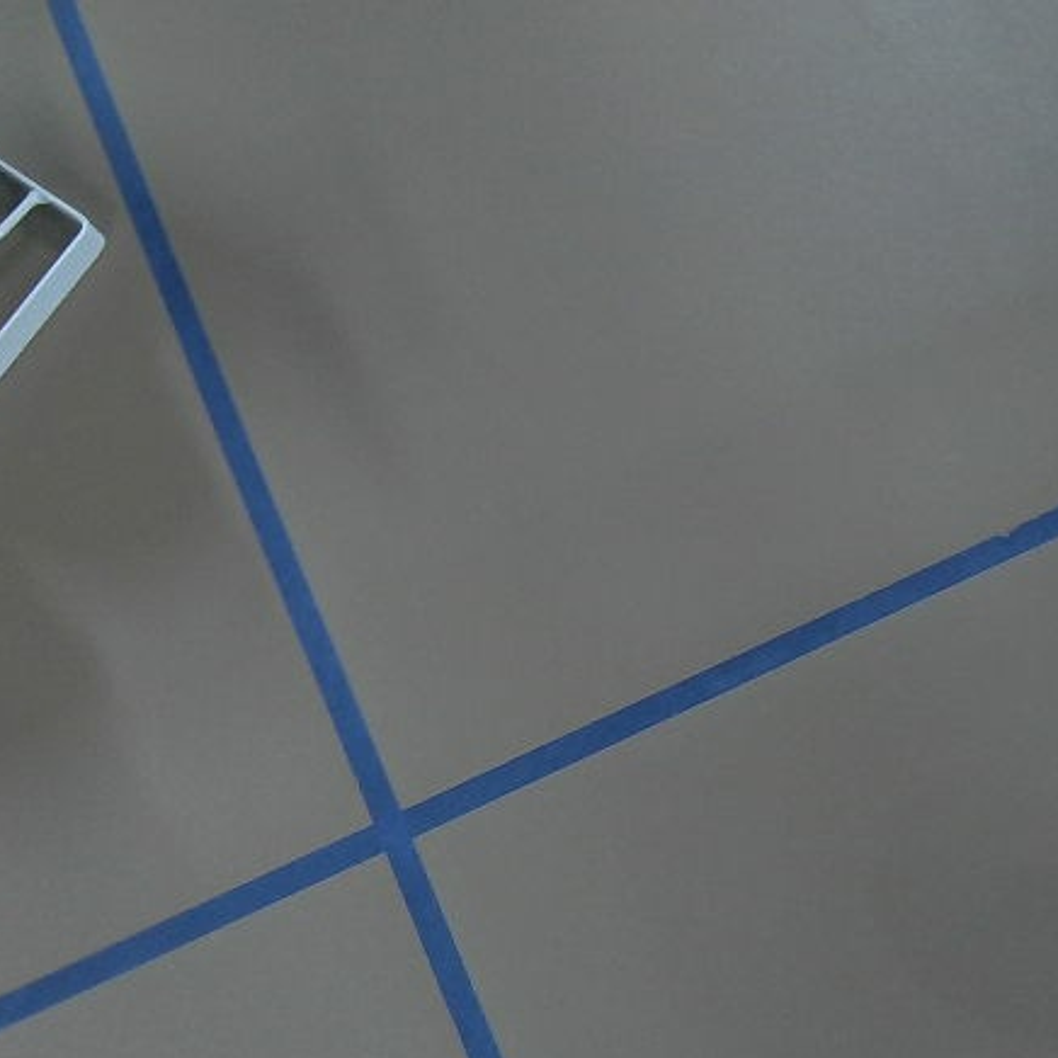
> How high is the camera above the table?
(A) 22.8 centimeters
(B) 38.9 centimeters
(B) 38.9 centimeters
